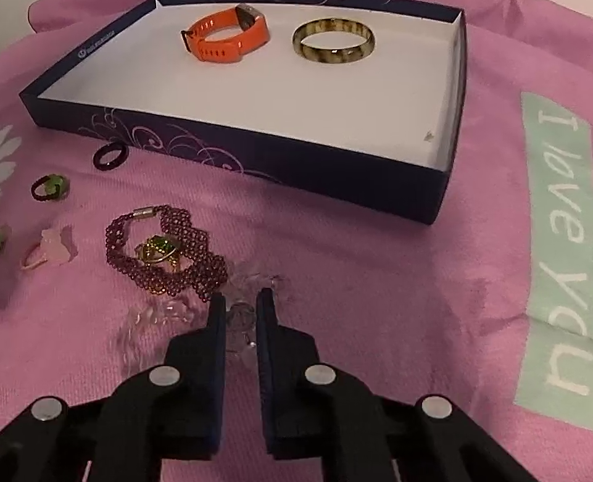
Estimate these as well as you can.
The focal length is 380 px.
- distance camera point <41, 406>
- ~5.9cm
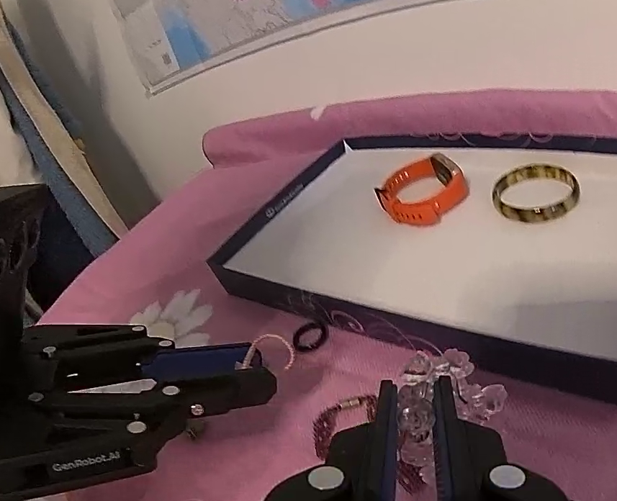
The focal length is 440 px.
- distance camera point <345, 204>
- ~37.3cm
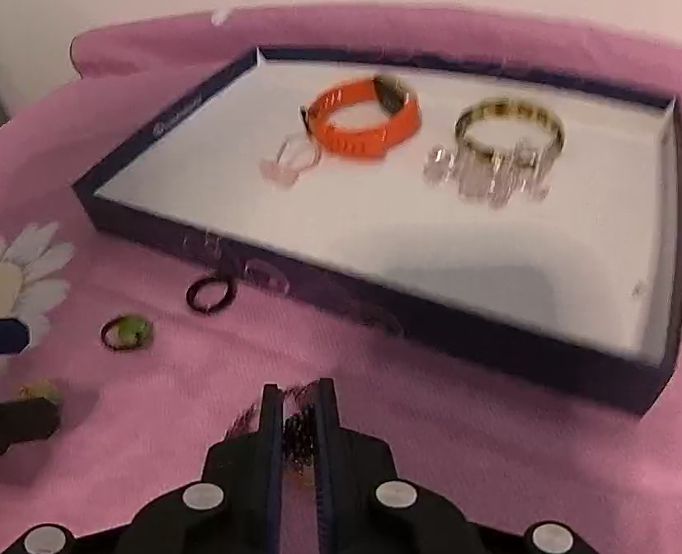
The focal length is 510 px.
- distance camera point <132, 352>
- ~20.4cm
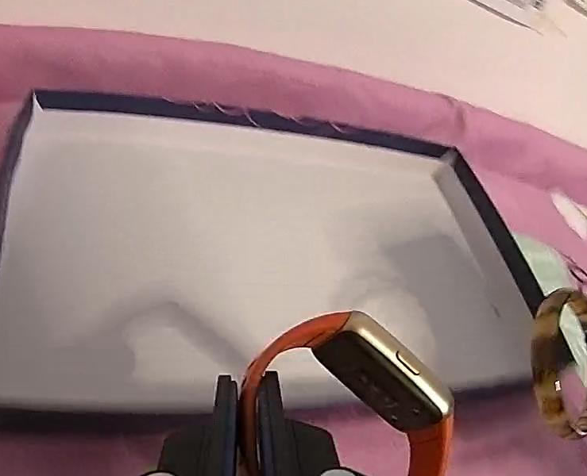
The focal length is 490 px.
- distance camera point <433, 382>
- ~13.0cm
